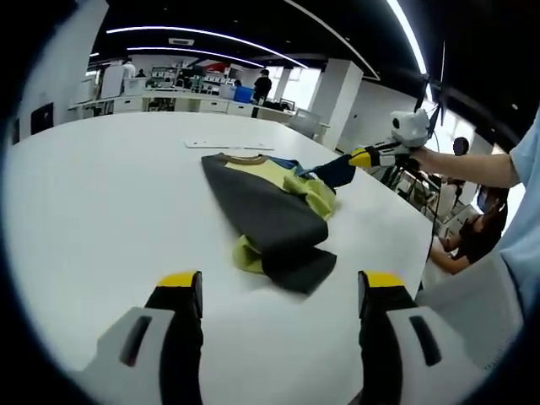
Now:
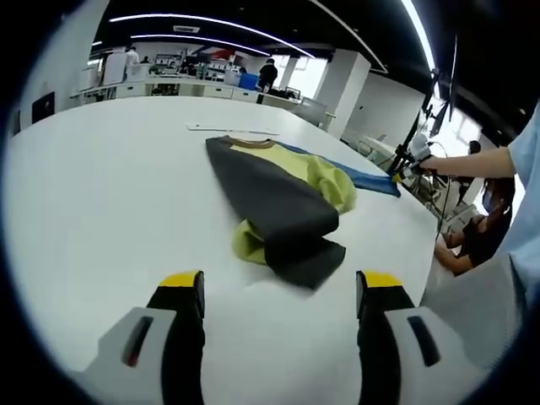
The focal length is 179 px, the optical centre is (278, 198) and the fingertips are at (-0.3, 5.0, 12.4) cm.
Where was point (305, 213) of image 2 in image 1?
[296, 225]
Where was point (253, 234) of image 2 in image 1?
[251, 247]
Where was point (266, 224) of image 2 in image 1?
[261, 237]
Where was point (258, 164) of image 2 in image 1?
[251, 180]
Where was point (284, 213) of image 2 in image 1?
[278, 227]
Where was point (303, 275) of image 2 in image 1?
[297, 282]
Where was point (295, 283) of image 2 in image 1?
[291, 290]
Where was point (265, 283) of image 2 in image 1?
[263, 291]
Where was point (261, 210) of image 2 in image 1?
[257, 224]
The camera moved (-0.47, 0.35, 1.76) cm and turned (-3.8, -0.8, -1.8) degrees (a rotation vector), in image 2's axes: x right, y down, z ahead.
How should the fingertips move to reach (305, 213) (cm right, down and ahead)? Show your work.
Same point in image 1: (296, 225)
Lens distortion: small
Without the rotation = (296, 225) rotated by (3.8, 0.8, 1.8) degrees = (298, 214)
Parallax in x = 298 - 305 = -7 px, too small to triangulate
Estimated depth ≈ 19.7 cm
Right of the camera = (x - centre x) * depth / focal length = (305 - 278) * 19.7 / 179 = 3.0 cm
Down from the camera = (y - centre y) * depth / focal length = (213 - 198) * 19.7 / 179 = 1.7 cm
From the fingertips = (right, down, depth) - fingertips = (3.0, 1.7, 19.7) - (-0.3, 5.0, 12.4) = (3.3, -3.3, 7.3) cm
Between the fingers? no
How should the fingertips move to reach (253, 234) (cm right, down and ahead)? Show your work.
Same point in image 1: (251, 247)
Lens distortion: small
Without the rotation = (251, 247) rotated by (3.8, 0.8, 1.8) degrees = (253, 234)
Parallax in x = 253 - 253 = 0 px, too small to triangulate
Estimated depth ≈ 16.9 cm
Right of the camera = (x - centre x) * depth / focal length = (253 - 278) * 16.9 / 179 = -2.4 cm
Down from the camera = (y - centre y) * depth / focal length = (234 - 198) * 16.9 / 179 = 3.4 cm
From the fingertips = (right, down, depth) - fingertips = (-2.4, 3.4, 16.9) - (-0.3, 5.0, 12.4) = (-2.1, -1.6, 4.5) cm
Between the fingers? no
